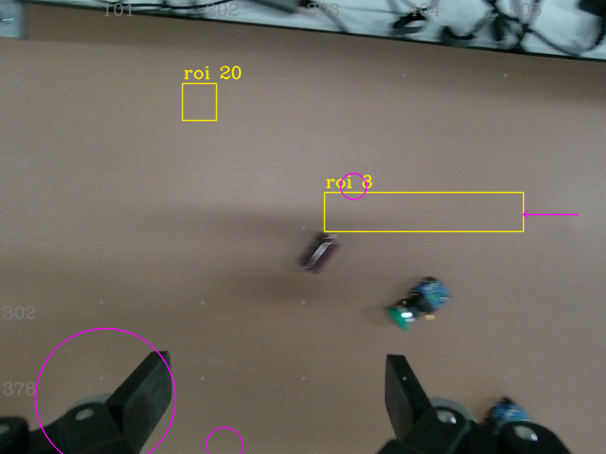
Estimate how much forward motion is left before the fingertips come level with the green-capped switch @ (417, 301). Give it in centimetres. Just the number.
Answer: 32.4
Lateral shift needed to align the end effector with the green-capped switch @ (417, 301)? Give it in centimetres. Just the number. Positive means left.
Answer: -16.5
